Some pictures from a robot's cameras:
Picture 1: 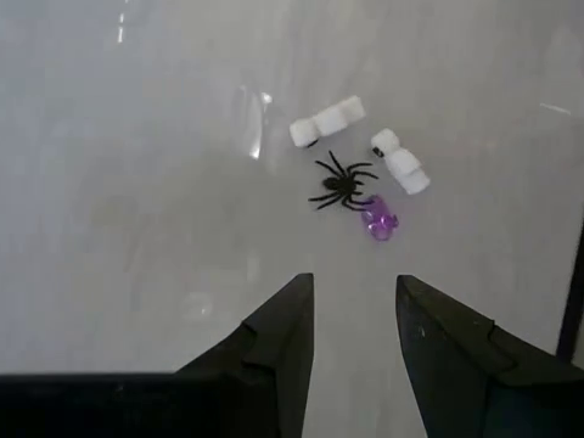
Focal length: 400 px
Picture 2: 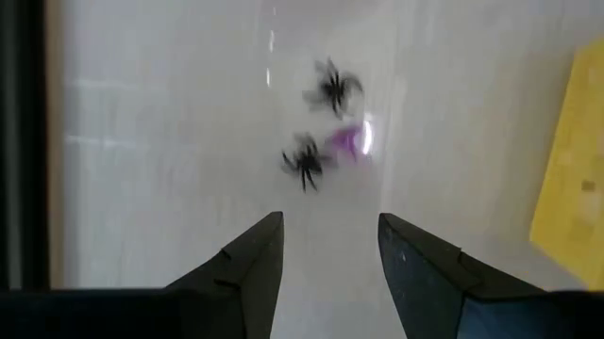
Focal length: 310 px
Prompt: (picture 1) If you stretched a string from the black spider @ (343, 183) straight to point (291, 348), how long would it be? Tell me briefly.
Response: 5.3 inches or so.

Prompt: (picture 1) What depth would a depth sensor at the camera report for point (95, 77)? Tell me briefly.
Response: Approximately 6.5 inches.

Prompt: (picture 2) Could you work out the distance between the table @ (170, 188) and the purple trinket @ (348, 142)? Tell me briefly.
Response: About 4.3 inches.

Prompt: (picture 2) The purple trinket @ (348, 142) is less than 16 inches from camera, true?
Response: yep

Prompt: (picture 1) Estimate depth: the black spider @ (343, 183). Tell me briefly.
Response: Looks like 7.6 inches.

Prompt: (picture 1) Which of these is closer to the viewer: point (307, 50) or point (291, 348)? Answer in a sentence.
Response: Point (291, 348) sits closer.

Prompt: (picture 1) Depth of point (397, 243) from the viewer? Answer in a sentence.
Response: It's 8.0 inches away.

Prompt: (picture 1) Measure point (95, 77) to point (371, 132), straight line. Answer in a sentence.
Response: The distance is about 4.9 inches.

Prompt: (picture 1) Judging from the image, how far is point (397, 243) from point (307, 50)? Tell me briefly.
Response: Best guess: 4.1 inches.

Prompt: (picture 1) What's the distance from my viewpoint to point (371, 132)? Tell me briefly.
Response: About 7.6 inches from the camera.

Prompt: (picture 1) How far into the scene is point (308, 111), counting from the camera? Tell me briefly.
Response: 7.3 inches or so.

